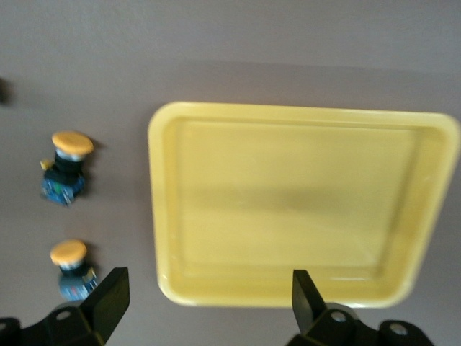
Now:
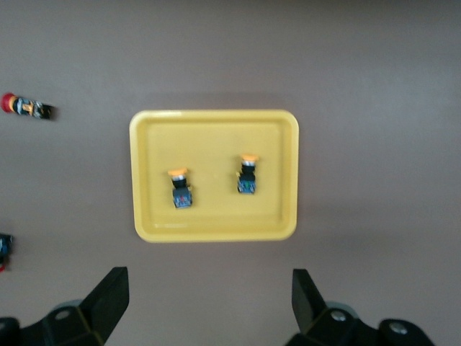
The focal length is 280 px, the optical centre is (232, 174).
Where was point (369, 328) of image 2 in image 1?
on the gripper
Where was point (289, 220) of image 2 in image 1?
[399, 280]
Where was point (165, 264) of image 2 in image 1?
[202, 323]
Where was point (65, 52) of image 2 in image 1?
out of view
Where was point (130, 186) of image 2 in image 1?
[148, 220]
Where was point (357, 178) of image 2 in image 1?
out of view
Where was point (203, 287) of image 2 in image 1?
out of view
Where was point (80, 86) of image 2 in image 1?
[46, 41]
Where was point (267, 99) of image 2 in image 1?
[404, 82]
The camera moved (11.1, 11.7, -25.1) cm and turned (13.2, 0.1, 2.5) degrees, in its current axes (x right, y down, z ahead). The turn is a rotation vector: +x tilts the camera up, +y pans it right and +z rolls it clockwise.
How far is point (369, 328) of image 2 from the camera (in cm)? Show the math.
Same point in image 1: it moves with the camera, so can't triangulate
Depth by eye ≈ 10.6 cm
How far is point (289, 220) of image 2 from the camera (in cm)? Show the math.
Same point in image 1: (399, 280)
Lens distortion: small
Corrected for the turn = (399, 280) rotated by (-13.2, -0.1, -2.5) degrees = (425, 353)
Parallax in x = 425 − 289 = 136 px
Pixels from centre = 425 − 232 = 193 px
Depth = (focal length × move right − pixels from centre × move ahead) ÷ parallax = (280 × 11.1 − 193 × (-25.1)) ÷ 136 = (3108 − (-4844.3)) ÷ 136 = 7952.3 ÷ 136 = 58.5 cm
